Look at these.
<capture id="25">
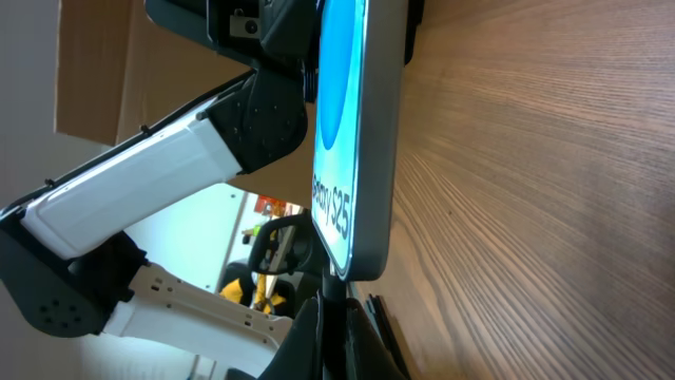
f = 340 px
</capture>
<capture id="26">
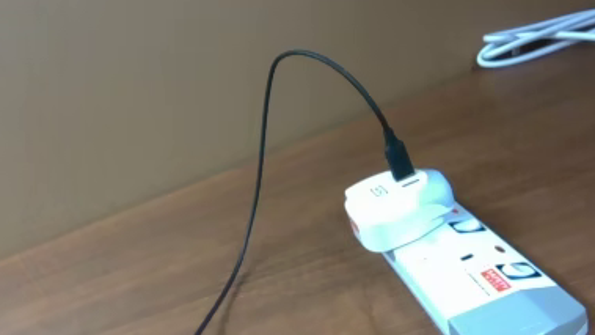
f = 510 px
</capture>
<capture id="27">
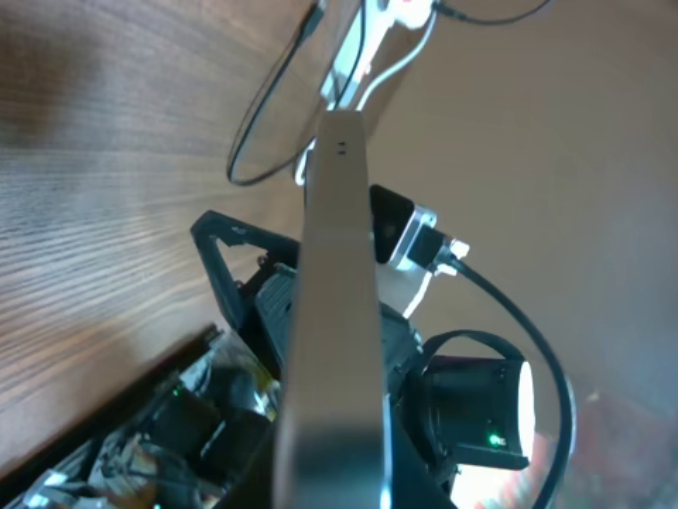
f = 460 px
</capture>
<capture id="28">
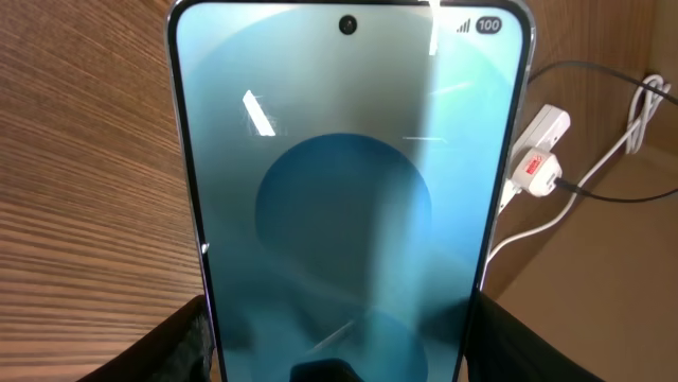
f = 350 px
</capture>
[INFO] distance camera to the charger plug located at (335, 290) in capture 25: 3.6 inches
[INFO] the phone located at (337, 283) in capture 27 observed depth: 3.1 inches
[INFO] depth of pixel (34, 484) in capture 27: 13.6 inches
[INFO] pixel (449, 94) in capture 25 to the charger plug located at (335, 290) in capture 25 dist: 20.5 inches
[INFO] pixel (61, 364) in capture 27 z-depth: 12.4 inches
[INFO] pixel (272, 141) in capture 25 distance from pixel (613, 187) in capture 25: 10.4 inches
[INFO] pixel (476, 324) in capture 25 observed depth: 14.1 inches
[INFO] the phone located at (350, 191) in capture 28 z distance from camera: 3.1 inches
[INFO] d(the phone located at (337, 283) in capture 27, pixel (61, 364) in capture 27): 12.3 inches
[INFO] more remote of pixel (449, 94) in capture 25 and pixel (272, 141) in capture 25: pixel (449, 94) in capture 25
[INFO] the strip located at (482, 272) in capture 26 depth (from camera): 12.6 inches
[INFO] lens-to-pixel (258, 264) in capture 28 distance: 3.3 inches
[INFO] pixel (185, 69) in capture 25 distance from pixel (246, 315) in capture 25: 25.2 inches
